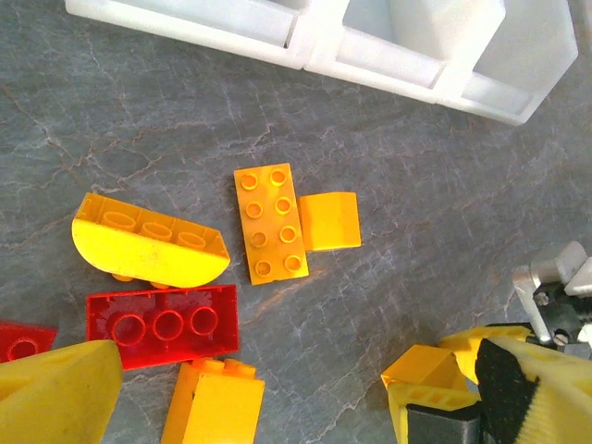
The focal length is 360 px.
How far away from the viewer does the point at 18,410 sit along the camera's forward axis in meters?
0.06

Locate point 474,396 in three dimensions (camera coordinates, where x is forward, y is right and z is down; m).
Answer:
(0.190, 0.097, 0.091)

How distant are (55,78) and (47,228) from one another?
0.237 ft

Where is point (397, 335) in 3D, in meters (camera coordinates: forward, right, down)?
(0.253, 0.074, 0.079)

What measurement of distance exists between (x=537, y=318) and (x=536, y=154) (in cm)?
30.2

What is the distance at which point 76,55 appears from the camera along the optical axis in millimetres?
177

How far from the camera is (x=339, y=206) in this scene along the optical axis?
0.674ft

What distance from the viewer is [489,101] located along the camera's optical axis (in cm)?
29.7

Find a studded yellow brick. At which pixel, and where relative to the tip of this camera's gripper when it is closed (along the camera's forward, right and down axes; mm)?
[270,222], offset (105, -13, -35)

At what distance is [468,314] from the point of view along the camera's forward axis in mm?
296

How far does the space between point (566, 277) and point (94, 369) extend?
187mm

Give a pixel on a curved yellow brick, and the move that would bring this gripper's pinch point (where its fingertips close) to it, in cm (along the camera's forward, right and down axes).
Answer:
[148,248], offset (5.3, -5.9, -2.4)

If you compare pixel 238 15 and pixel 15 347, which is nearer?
pixel 15 347

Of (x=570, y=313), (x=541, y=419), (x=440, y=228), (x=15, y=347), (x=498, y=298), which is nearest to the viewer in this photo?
(x=541, y=419)

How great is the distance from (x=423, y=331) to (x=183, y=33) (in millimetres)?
246

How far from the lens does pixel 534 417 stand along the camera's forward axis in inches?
2.84

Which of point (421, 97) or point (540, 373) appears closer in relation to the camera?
point (540, 373)

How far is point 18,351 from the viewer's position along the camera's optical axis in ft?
0.43

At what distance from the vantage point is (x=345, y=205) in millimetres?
207

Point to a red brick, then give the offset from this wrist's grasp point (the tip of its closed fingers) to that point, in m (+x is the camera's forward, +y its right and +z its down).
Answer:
(162, 324), offset (0.067, -0.058, 0.010)

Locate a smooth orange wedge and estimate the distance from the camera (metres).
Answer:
(329, 220), 0.206 metres
